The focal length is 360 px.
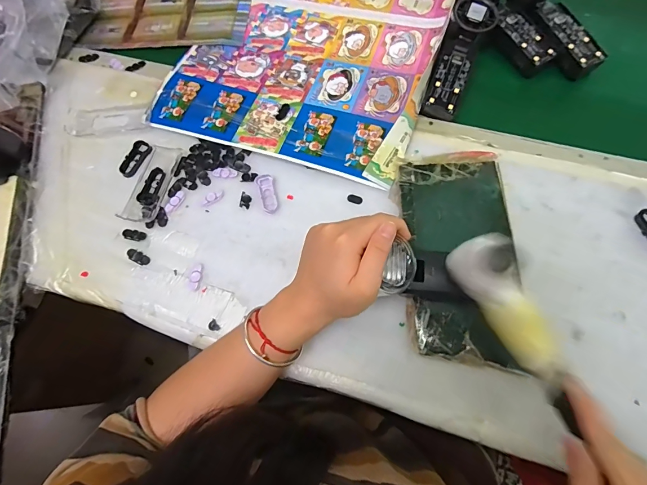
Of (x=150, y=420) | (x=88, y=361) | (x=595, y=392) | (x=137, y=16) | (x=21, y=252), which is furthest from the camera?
(x=88, y=361)

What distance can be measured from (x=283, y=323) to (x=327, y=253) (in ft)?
0.25

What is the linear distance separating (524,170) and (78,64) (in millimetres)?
649

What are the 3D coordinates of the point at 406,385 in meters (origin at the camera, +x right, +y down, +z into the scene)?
(0.080, 0.137, 0.355)

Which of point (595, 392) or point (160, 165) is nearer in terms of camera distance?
point (595, 392)

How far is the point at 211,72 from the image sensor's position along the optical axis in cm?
50.6

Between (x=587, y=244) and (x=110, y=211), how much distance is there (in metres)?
0.55

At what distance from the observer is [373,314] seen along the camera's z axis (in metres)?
0.38

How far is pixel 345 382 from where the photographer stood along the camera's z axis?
14.13 inches

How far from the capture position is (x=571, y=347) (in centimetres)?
35.7

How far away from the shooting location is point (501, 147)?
436 millimetres

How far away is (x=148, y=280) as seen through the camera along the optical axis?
1.326ft

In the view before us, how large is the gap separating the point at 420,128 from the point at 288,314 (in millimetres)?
295

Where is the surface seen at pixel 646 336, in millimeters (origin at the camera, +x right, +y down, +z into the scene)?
(309, 89, 349)

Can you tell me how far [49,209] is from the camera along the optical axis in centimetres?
44.3

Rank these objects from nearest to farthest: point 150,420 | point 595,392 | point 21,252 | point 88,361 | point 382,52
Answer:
point 150,420 < point 595,392 < point 21,252 < point 382,52 < point 88,361

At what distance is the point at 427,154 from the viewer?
1.433ft

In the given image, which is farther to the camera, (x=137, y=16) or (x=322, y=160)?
(x=137, y=16)

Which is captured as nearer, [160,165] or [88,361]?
[160,165]

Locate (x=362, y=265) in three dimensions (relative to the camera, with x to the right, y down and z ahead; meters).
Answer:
(0.030, 0.017, 0.284)

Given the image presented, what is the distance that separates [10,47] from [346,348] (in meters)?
0.55

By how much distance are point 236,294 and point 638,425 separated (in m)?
0.40

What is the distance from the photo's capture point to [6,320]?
0.39 m
